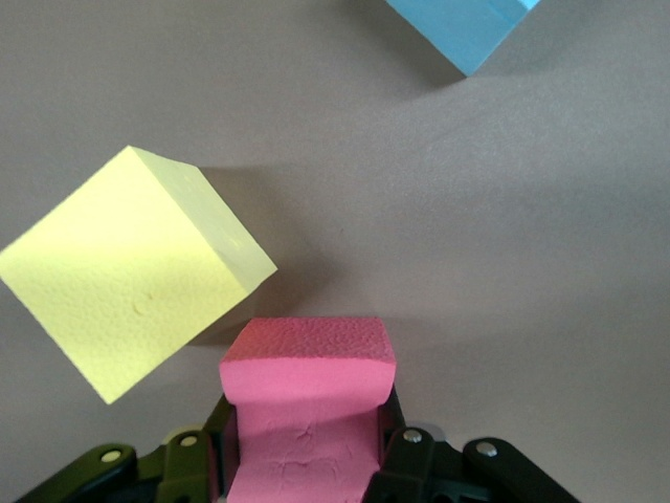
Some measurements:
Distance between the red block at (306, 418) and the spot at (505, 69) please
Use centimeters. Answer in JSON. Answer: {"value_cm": 16.9}
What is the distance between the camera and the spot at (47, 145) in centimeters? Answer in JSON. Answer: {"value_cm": 18.5}
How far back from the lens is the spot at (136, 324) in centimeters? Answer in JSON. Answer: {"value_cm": 12.8}
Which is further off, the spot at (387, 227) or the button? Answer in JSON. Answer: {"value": null}
